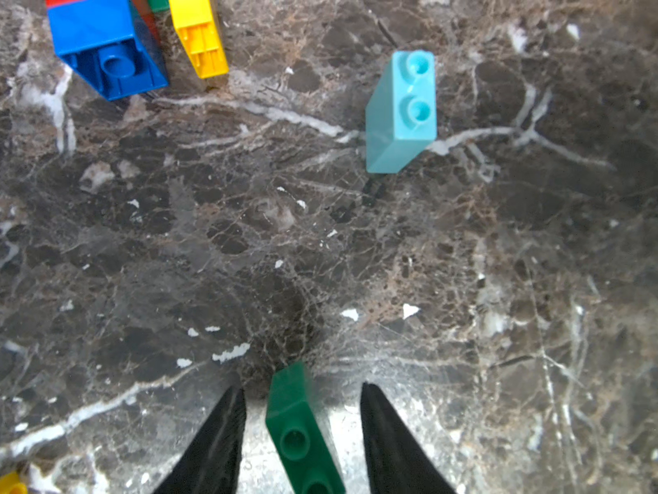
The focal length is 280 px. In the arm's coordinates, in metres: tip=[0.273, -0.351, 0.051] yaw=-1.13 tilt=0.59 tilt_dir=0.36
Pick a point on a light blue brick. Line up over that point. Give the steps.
Light blue brick: at (402, 103)
Spot straight below the gripper: (298, 396)
Gap right in the picture ≈ 0.038 m
Gap up in the picture ≈ 0.096 m
Picture right, in the arm's axes = (cos(yaw), sin(yaw)) = (cos(-1.13), sin(-1.13)) = (0.427, -0.904)
Picture up, in the arm's axes = (-sin(yaw), cos(yaw)) = (0.904, 0.427)
Move = gap right × picture right + gap up × picture up = 0.038 × (0.427, -0.904) + 0.096 × (0.904, 0.427) = (0.103, 0.007) m
Goal = tip + move = (0.273, -0.351) + (0.103, 0.007) = (0.376, -0.344) m
Distance to move = √(0.103² + 0.007²) = 0.103 m
Lined up before moving (within 0.02 m)? 0.103 ≥ 0.02, so no
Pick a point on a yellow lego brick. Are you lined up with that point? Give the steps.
Yellow lego brick: at (202, 38)
Spot straight below the gripper: (298, 396)
Gap right in the picture ≈ -0.040 m
Gap up in the picture ≈ 0.134 m
Picture right, in the arm's axes = (cos(yaw), sin(yaw)) = (cos(-1.13), sin(-1.13)) = (0.427, -0.904)
Picture up, in the arm's axes = (-sin(yaw), cos(yaw)) = (0.904, 0.427)
Move = gap right × picture right + gap up × picture up = -0.040 × (0.427, -0.904) + 0.134 × (0.904, 0.427) = (0.104, 0.093) m
Goal = tip + move = (0.273, -0.351) + (0.104, 0.093) = (0.377, -0.258) m
Distance to move = √(0.104² + 0.093²) = 0.140 m
Lined up (within 0.02 m)? 0.140 ≥ 0.02, so no
